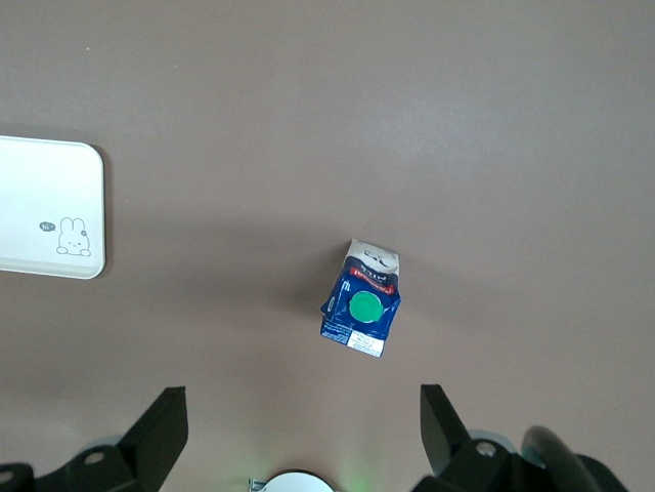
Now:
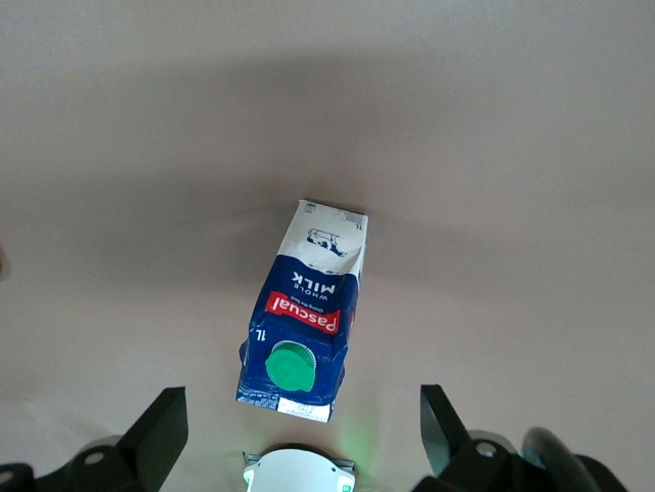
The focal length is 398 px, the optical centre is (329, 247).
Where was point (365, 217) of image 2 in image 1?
[397, 255]
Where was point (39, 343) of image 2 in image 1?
[100, 342]
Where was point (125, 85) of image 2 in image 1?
[252, 149]
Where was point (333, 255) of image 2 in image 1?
[381, 265]
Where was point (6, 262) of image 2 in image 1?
[108, 264]
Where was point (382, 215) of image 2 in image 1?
[407, 257]
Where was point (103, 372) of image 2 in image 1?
[147, 377]
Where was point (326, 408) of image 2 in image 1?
[382, 343]
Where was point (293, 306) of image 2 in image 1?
[364, 277]
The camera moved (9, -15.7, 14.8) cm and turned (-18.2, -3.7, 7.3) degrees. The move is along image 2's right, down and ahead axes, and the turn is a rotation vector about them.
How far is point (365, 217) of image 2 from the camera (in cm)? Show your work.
In image 1: (397, 255)
Lens distortion: small
Without the rotation = (397, 255) rotated by (18.2, 3.7, -7.3) degrees = (420, 113)
Parallax in y = 113 − 217 = -104 px
Pixels from centre = 113 − 247 = -134 px
Depth = (focal length × move down − pixels from centre × move ahead) ÷ parallax = (398 × (-15.7) − (-134) × 14.8) ÷ (-104) = (-6248.6 − (-1983.2)) ÷ (-104) = -4265.4 ÷ (-104) = 41.0 cm
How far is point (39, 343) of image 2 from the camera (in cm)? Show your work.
In image 1: (100, 342)
Lens distortion: small
Without the rotation = (100, 342) rotated by (18.2, 3.7, -7.3) degrees = (145, 238)
Parallax in x = 145 − 39 = 106 px
Pixels from centre = 145 − 329 = -184 px
Depth = (focal length × move right − pixels from centre × move ahead) ÷ parallax = (398 × 9 − (-184) × 14.8) ÷ 106 = (3582 − (-2723.2)) ÷ 106 = 6305.2 ÷ 106 = 59.5 cm
